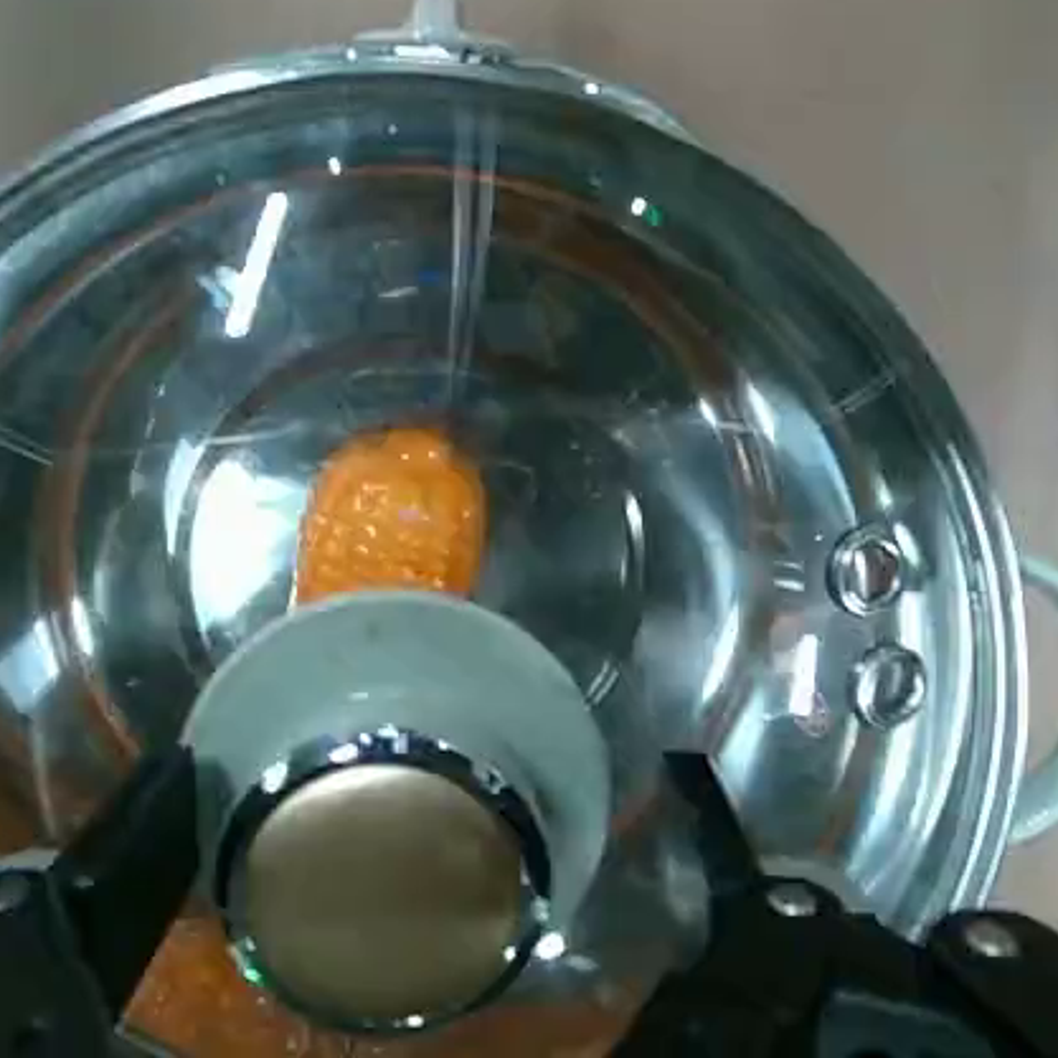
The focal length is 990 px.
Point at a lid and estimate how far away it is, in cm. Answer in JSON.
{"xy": [308, 272], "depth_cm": 20.3}
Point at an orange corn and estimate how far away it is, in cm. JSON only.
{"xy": [397, 501], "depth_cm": 21.0}
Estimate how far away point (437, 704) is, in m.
0.130
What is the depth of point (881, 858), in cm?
19.5
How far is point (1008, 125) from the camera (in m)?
0.304
